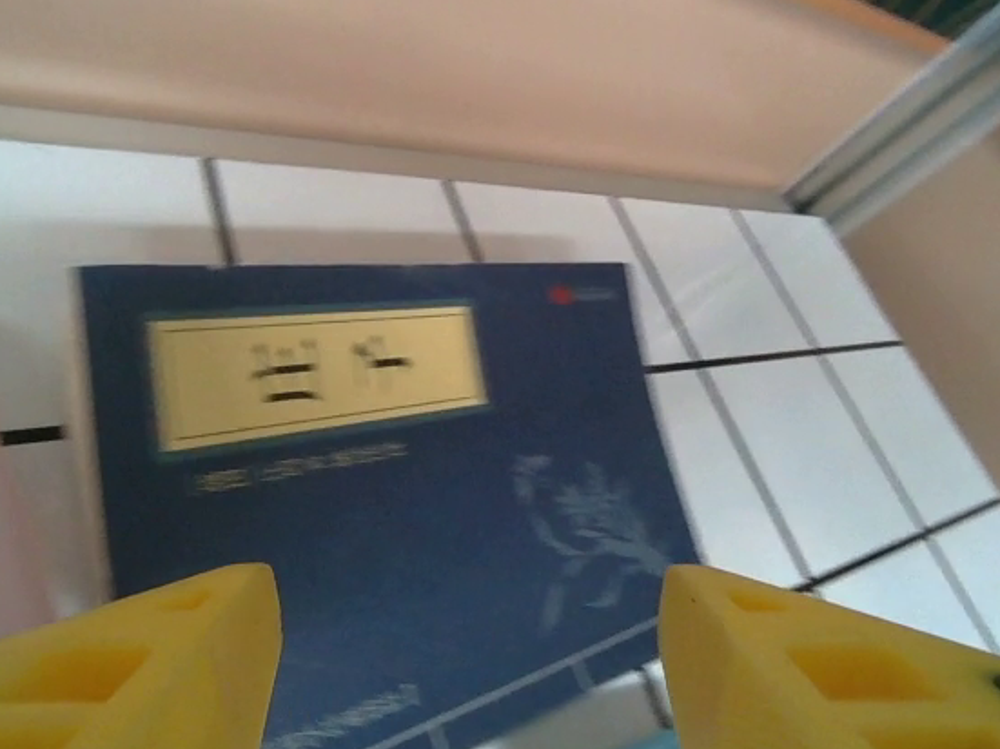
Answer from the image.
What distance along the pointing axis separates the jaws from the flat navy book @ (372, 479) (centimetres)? 8.2 centimetres
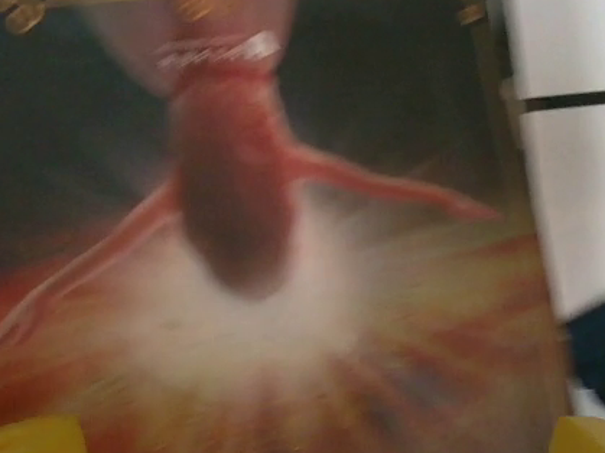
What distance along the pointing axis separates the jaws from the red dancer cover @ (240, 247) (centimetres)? 3.6 centimetres
